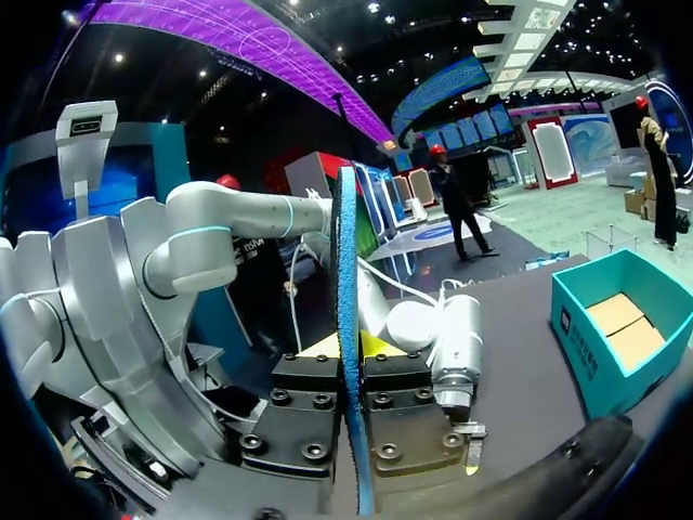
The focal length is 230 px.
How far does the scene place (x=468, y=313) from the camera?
0.407m

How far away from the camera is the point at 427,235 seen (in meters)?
5.597

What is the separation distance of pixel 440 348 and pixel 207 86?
6.641 m

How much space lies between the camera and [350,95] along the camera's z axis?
691.5cm

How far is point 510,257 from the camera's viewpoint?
9.073ft

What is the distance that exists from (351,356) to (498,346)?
1.826ft

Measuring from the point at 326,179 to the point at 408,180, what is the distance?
3.405 m

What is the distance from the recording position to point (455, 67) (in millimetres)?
5206

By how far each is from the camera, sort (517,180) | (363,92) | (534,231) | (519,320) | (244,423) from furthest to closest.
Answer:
(363,92)
(517,180)
(534,231)
(244,423)
(519,320)

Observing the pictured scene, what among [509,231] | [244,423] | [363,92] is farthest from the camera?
[363,92]

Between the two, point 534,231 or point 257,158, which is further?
point 257,158

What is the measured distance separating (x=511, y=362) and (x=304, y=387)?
1.739ft

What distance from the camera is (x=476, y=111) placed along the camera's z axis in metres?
5.983

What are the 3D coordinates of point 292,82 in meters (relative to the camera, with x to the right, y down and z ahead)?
(-1.822, -5.173, 5.613)

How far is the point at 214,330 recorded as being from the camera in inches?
82.74

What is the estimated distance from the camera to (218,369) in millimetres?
941

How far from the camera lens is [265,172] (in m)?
6.457

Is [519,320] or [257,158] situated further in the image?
[257,158]

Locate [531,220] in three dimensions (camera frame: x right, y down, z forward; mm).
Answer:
(3756, -601, 3701)

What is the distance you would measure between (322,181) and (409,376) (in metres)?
5.524

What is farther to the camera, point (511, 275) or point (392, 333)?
point (511, 275)

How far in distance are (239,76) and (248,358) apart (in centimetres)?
655.6

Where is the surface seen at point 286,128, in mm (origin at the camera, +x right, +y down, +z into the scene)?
(-2148, -3987, 6628)
